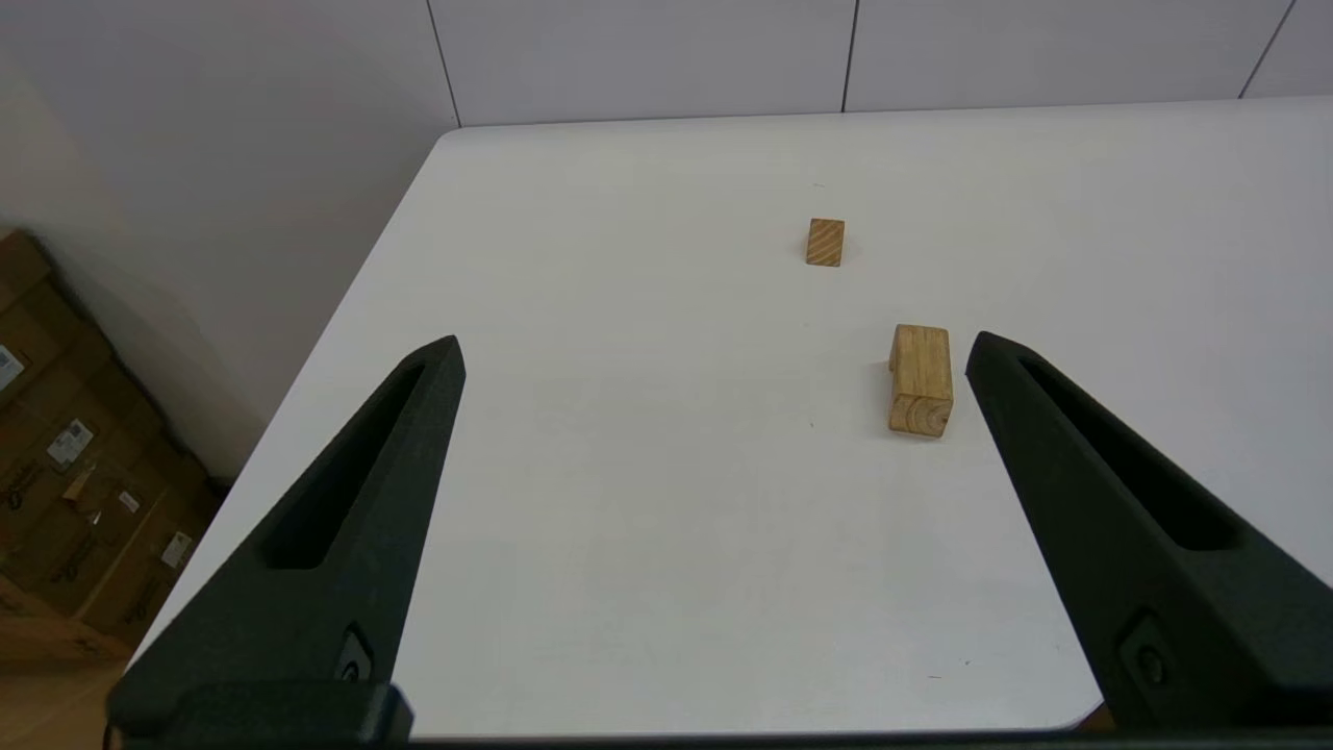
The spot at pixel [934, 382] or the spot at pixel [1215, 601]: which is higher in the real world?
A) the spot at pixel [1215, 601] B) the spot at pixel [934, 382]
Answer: A)
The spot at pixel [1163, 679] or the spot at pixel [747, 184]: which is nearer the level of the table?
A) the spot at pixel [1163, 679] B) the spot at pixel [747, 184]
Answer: B)
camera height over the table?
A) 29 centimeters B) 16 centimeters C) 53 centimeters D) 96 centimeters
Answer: A)
